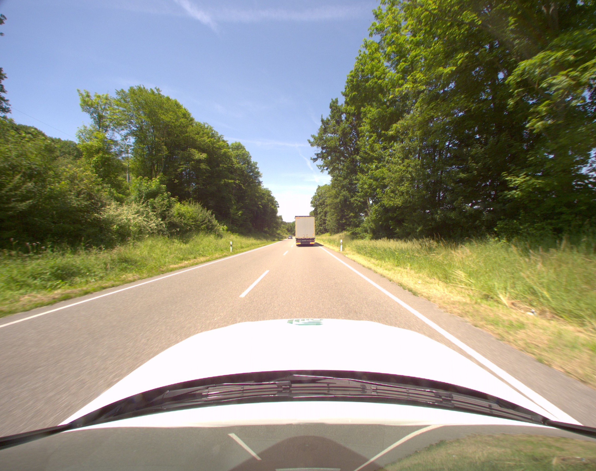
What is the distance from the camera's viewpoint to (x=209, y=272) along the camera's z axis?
31.2 feet

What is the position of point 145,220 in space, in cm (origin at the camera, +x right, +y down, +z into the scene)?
(-1311, -114, 1871)

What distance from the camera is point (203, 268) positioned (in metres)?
10.7

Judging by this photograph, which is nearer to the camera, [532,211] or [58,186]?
[532,211]

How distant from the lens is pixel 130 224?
16938mm

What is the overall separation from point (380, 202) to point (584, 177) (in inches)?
430

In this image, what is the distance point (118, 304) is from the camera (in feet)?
16.8

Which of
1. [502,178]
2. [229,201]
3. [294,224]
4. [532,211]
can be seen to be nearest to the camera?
[532,211]

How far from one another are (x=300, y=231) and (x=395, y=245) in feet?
55.0

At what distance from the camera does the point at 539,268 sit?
616 cm

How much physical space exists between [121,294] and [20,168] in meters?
10.2

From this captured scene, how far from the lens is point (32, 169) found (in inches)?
446

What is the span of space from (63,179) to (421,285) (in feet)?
61.7

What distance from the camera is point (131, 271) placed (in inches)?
412

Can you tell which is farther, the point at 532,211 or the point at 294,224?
the point at 294,224

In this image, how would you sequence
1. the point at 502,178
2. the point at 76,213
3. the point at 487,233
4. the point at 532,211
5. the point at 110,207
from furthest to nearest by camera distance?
the point at 110,207
the point at 76,213
the point at 487,233
the point at 502,178
the point at 532,211

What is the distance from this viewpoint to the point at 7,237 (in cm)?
975

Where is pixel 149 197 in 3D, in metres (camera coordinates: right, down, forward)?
(-13.78, -3.24, 20.07)

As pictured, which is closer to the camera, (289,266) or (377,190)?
(289,266)

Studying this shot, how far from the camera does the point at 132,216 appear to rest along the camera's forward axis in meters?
16.8

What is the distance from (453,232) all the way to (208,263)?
1494cm

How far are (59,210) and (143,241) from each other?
4.72 meters

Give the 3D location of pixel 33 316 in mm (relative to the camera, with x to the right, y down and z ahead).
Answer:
(-5256, 1596, 4361)
